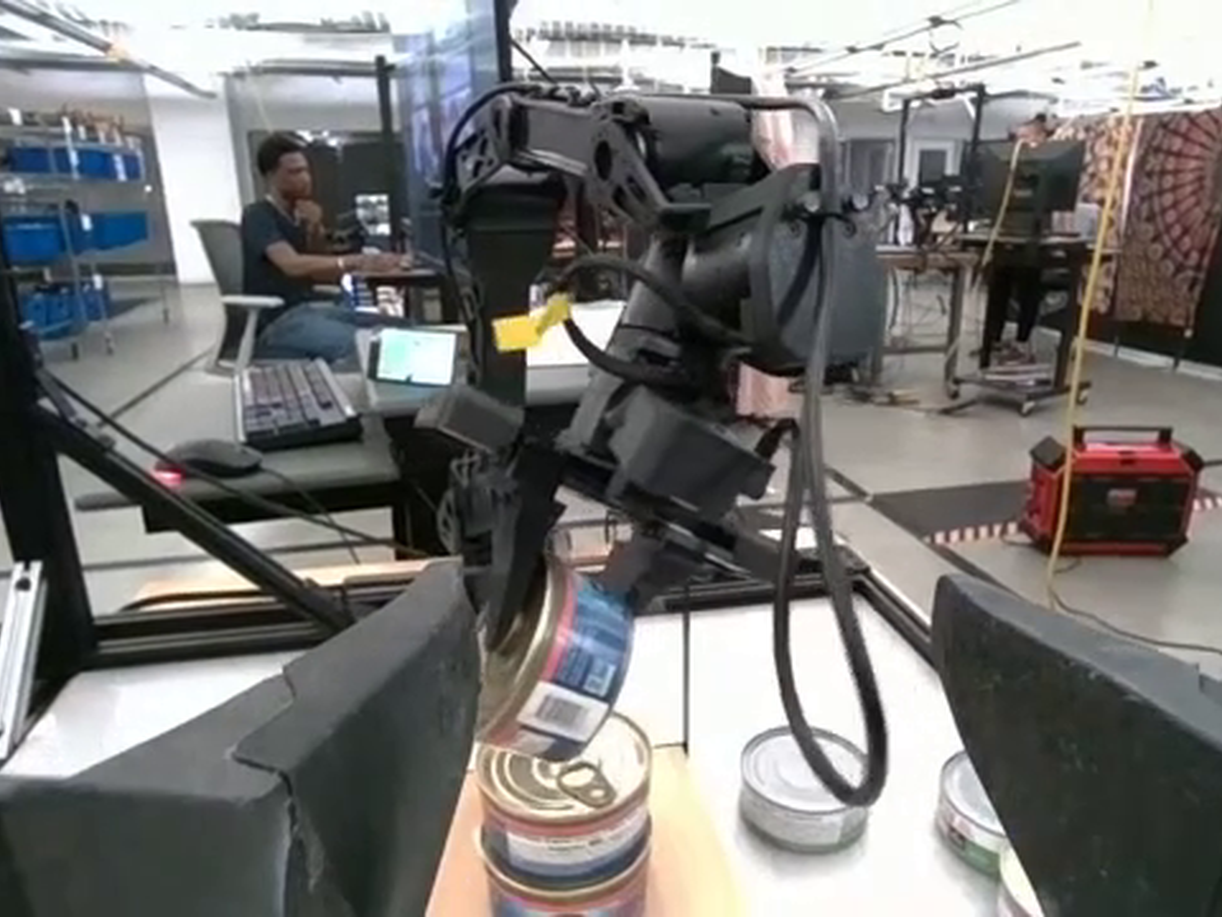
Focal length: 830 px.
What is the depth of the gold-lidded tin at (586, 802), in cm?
38.0
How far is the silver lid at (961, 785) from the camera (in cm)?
51.6
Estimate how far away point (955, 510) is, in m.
3.317
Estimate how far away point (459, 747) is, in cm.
9.7
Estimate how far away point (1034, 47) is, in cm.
494.0
